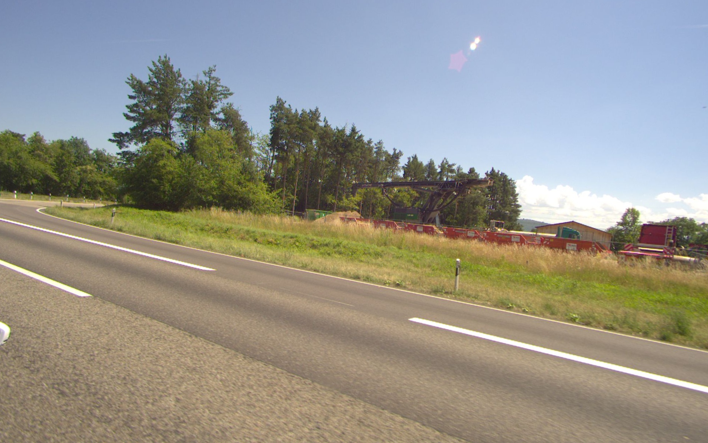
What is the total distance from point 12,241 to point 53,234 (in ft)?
12.5

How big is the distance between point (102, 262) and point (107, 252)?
219 centimetres

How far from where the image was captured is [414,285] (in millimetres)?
11790

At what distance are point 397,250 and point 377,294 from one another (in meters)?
11.5

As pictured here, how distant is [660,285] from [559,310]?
8.66 m

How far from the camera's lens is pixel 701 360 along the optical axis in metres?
6.55

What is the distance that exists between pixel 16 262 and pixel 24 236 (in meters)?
6.03

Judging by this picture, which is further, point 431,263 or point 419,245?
point 419,245

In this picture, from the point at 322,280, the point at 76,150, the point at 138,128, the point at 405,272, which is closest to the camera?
the point at 322,280

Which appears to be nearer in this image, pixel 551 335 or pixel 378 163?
pixel 551 335

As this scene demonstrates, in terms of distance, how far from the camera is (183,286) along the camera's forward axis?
7588 mm

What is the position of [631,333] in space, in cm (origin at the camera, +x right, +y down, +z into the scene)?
(637, 248, 840)

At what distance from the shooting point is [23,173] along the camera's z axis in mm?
65667

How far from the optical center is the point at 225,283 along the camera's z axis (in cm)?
862

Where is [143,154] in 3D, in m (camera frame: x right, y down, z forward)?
(-23.46, -7.12, 42.04)

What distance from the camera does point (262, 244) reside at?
888 inches

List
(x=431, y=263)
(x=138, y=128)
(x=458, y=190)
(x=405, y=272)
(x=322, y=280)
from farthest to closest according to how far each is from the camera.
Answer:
(x=138, y=128) > (x=458, y=190) > (x=431, y=263) > (x=405, y=272) > (x=322, y=280)

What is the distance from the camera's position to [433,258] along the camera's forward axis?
18.8 meters

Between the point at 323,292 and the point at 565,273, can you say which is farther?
the point at 565,273

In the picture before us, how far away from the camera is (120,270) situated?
8.45 meters

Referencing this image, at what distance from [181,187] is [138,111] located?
1122cm

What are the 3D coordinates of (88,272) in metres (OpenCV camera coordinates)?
(-5.51, 1.03, 7.78)

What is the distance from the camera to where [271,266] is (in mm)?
13265
